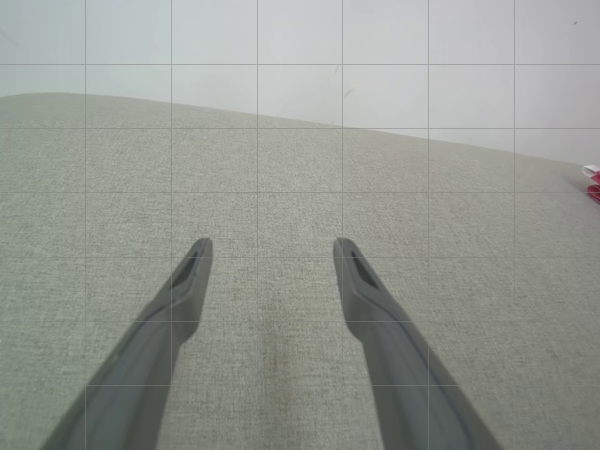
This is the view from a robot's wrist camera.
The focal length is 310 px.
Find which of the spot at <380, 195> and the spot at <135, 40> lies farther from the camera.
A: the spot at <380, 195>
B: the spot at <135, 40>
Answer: B
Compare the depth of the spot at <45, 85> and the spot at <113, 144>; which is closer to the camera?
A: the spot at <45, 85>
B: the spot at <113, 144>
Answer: B
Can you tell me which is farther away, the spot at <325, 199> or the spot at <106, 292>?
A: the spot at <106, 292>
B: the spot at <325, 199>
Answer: B
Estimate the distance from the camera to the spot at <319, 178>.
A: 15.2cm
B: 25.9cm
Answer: B
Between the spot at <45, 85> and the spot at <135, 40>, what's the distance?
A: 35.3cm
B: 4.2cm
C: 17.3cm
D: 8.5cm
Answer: C
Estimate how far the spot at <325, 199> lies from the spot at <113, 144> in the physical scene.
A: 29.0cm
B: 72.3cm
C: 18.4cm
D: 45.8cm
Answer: C
